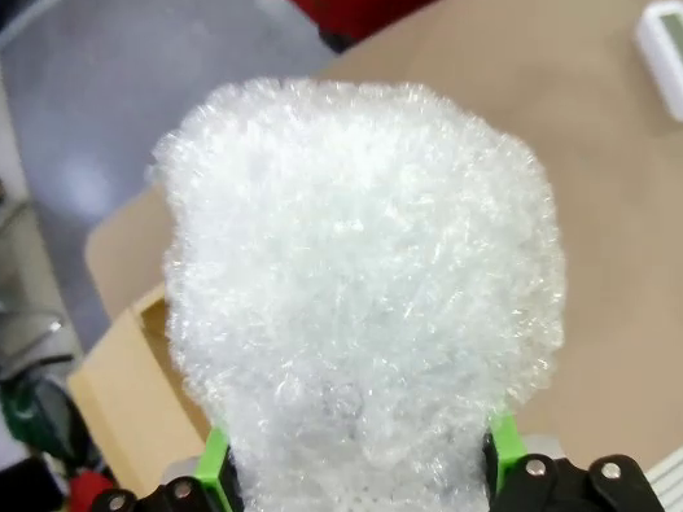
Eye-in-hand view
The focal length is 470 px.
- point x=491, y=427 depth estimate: 0.112 metres
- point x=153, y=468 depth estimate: 0.469 metres
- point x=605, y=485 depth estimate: 0.084 metres
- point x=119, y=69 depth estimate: 1.665 metres
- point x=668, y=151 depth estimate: 0.438 metres
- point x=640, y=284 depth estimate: 0.438 metres
